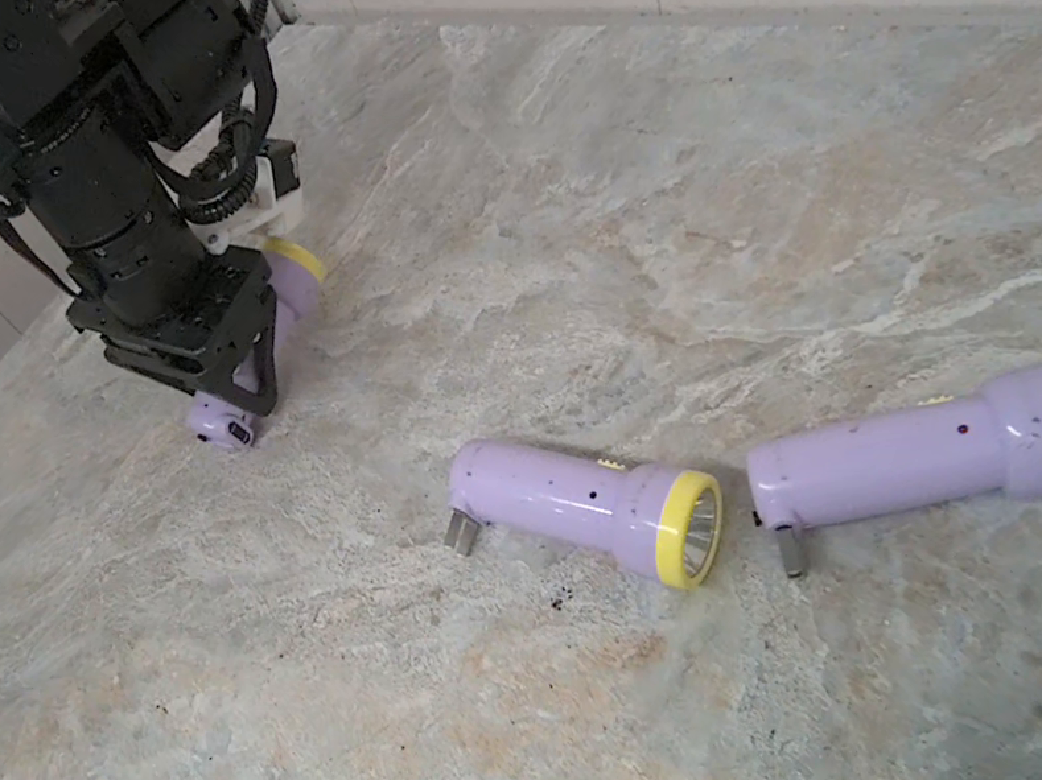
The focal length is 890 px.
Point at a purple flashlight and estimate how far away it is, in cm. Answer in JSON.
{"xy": [634, 512], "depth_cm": 36.6}
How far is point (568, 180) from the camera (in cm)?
56.4
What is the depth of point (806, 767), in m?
0.33
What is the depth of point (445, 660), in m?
0.41
